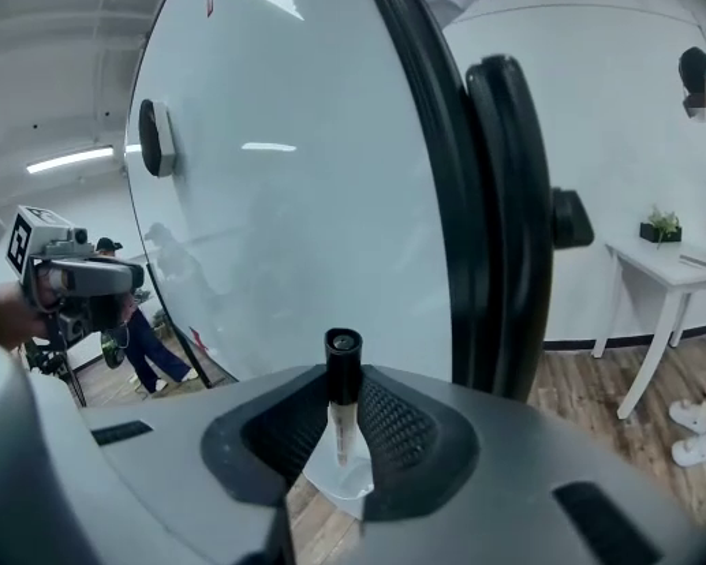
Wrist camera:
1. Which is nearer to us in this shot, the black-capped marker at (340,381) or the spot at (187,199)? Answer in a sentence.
Looking at the black-capped marker at (340,381) and the spot at (187,199), what sits nearer the lens is the black-capped marker at (340,381).
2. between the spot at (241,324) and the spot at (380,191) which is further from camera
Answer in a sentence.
Comparing the spot at (380,191) and the spot at (241,324), the more distant object is the spot at (241,324).
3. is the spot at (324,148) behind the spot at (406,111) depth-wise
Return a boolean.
true
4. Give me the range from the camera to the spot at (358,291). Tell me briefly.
The scene depth at the spot at (358,291) is 12.2 centimeters.
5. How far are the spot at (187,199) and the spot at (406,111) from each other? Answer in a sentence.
A straight line from the spot at (187,199) to the spot at (406,111) would be 27.9 centimeters long.
